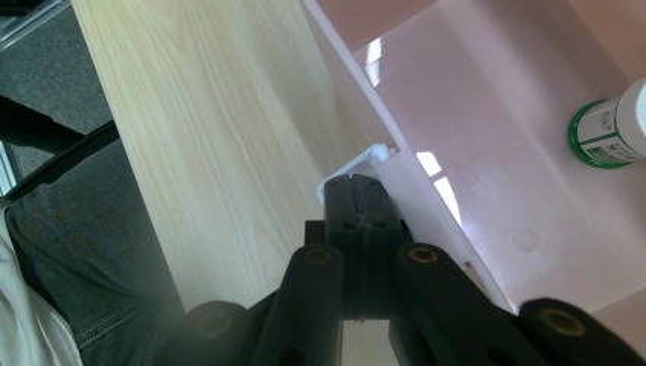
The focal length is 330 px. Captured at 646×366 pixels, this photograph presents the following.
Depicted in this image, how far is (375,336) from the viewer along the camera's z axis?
0.20m

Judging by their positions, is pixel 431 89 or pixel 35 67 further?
pixel 35 67

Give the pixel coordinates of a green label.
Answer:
[614, 125]

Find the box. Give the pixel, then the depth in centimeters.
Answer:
(474,138), 20.0 centimeters

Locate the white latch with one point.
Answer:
[358, 162]

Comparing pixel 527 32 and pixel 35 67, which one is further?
pixel 35 67

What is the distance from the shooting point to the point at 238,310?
0.06 metres

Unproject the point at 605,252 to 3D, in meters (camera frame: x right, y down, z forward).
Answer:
(0.159, 0.039, 0.185)

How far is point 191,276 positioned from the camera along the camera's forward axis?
228 millimetres

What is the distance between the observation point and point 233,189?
0.744 ft

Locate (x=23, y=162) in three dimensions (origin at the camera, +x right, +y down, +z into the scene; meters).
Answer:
(-0.920, -0.062, 1.012)

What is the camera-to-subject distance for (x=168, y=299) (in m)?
0.34

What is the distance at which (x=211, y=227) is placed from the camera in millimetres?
228

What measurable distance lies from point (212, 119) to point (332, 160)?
9.1cm

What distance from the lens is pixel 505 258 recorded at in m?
0.19

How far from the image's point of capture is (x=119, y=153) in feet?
1.09

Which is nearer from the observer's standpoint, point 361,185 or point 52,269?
point 361,185

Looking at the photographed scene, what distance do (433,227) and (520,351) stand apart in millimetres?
42

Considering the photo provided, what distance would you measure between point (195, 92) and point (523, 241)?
0.23 metres

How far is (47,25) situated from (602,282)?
4.597 ft
